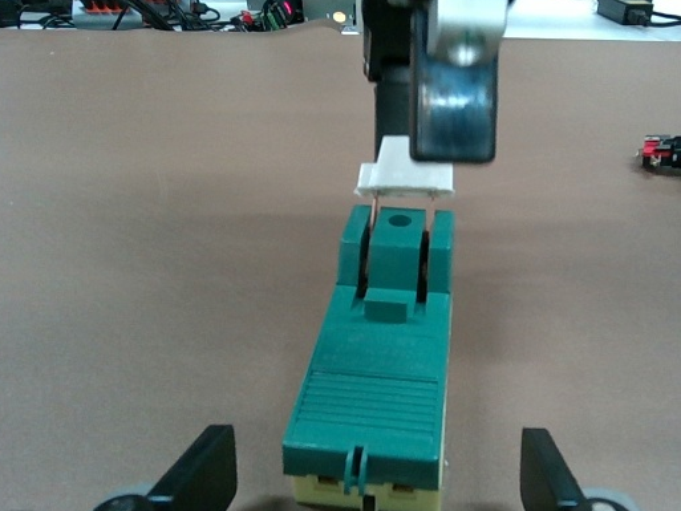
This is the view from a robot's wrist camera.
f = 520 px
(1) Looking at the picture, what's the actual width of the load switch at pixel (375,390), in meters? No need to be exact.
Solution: 0.04 m
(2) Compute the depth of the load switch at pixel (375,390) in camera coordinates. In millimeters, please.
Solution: 152 mm
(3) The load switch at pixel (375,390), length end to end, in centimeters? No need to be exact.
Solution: 11 cm
